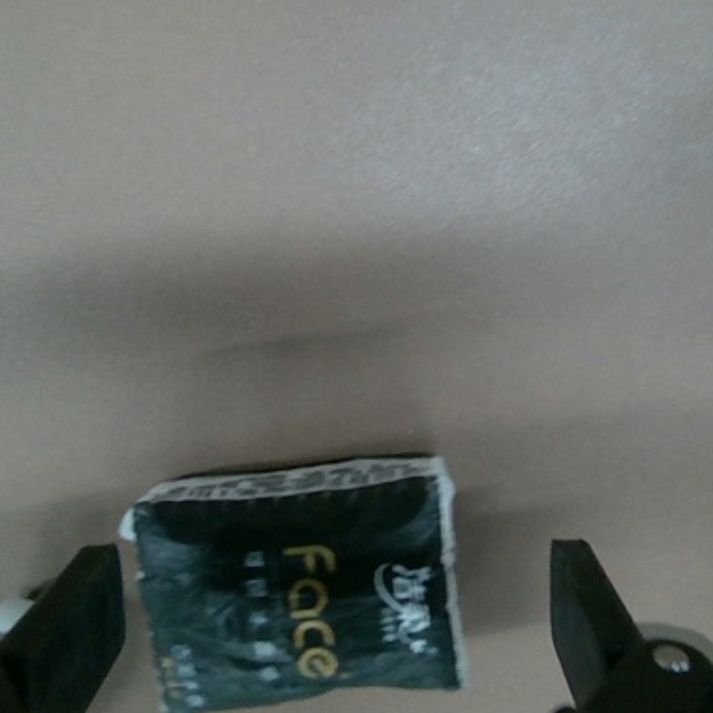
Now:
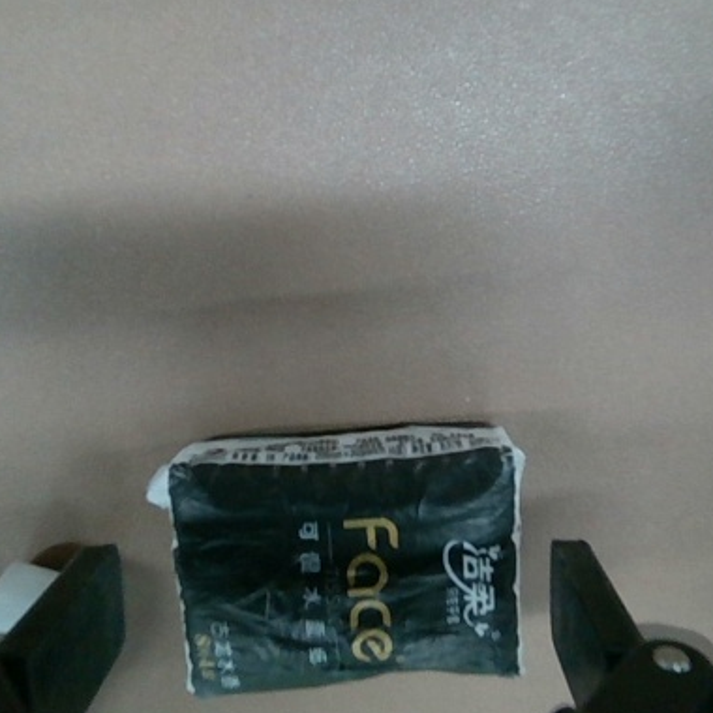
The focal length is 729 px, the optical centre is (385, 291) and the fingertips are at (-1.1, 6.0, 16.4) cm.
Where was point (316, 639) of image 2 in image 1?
[267, 658]
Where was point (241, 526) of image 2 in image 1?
[195, 556]
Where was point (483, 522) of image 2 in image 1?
[412, 546]
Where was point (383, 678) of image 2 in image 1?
[333, 694]
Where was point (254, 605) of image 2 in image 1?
[208, 628]
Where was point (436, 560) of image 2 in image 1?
[368, 582]
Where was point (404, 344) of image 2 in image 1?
[361, 378]
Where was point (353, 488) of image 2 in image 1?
[293, 519]
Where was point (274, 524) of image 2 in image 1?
[224, 554]
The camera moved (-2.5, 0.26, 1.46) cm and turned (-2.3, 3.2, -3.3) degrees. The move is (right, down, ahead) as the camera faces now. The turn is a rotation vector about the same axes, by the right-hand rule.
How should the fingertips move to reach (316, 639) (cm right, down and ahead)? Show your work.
Same point in image 1: (267, 658)
Lens distortion: small
Without the rotation = (267, 658) rotated by (2.3, -3.2, 3.3) degrees = (207, 618)
Shift in x = 207 - 316 = -109 px
Pixels from centre = 207 - 385 = -178 px
Depth = (focal length * move right - pixels from centre * move ahead) / shift = (729 * (-2.5) - (-178) * 1.46) / (-109) = (-1822.5 - (-259.88)) / (-109) = -1562.62 / (-109) = 14.3 cm
Right of the camera = (x - centre x) * depth / focal length = (316 - 385) * 14.3 / 729 = -1.4 cm
Down from the camera = (y - centre y) * depth / focal length = (639 - 291) * 14.3 / 729 = 6.8 cm
Offset = (right, down, depth) - fingertips = (-1.4, 6.8, 14.3) - (-1.1, 6.0, 16.4) = (-0.3, 0.8, -2.1) cm
Would the fingertips close on that exact spot? yes
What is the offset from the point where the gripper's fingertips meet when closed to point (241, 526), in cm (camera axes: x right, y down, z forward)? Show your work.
Same point in image 1: (195, 556)
Lens distortion: small
Without the rotation = (195, 556) rotated by (2.3, -3.2, 3.3) degrees = (139, 515)
Shift in x = 139 - 241 = -102 px
Pixels from centre = 139 - 385 = -246 px
Depth = (focal length * move right - pixels from centre * move ahead) / shift = (729 * (-2.5) - (-246) * 1.46) / (-102) = (-1822.5 - (-359.16)) / (-102) = -1463.34 / (-102) = 14.3 cm
Right of the camera = (x - centre x) * depth / focal length = (241 - 385) * 14.3 / 729 = -2.8 cm
Down from the camera = (y - centre y) * depth / focal length = (526 - 291) * 14.3 / 729 = 4.6 cm
Offset = (right, down, depth) - fingertips = (-2.8, 4.6, 14.3) - (-1.1, 6.0, 16.4) = (-1.7, -1.4, -2.1) cm
Would the fingertips close on that exact spot? maybe
